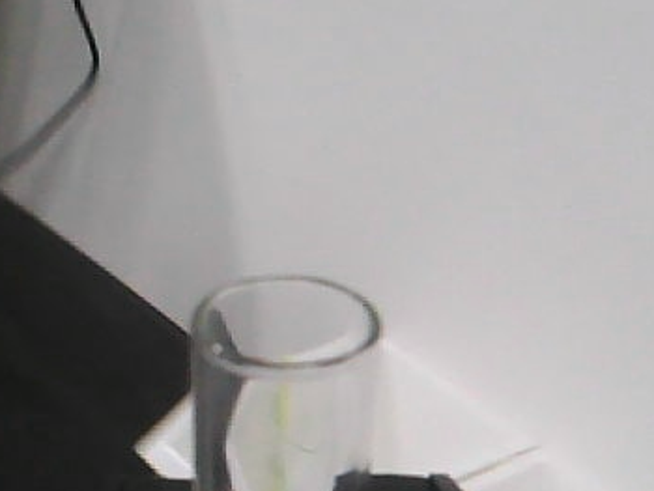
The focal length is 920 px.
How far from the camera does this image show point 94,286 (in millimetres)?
1017

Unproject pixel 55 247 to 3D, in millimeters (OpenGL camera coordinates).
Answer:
(-316, -2, -1066)

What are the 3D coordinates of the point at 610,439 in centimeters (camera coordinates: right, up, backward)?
(19.7, -13.6, -65.6)

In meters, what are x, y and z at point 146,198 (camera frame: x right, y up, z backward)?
(-0.188, 0.049, -0.964)

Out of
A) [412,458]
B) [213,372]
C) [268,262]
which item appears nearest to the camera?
[213,372]

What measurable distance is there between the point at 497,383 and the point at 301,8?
36.6 centimetres

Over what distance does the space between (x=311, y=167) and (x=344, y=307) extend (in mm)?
716

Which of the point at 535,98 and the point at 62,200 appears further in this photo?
the point at 62,200

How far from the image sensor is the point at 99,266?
3.370ft

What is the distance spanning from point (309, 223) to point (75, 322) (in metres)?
0.279

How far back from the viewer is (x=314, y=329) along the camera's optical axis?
0.107m

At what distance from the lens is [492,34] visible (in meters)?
0.710

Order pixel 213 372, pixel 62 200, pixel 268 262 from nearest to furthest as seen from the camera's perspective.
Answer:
pixel 213 372
pixel 268 262
pixel 62 200

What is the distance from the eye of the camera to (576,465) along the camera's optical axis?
671 millimetres

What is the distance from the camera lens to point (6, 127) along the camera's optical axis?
1.094m

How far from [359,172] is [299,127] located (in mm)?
78

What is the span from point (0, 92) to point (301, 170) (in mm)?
469

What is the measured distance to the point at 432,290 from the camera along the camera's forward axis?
0.746 metres

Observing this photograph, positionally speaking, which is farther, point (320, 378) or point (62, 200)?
point (62, 200)

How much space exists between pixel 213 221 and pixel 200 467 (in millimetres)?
812

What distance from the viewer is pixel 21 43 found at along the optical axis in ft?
3.504

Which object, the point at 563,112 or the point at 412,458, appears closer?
the point at 563,112

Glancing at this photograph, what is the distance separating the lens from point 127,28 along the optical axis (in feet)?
3.198
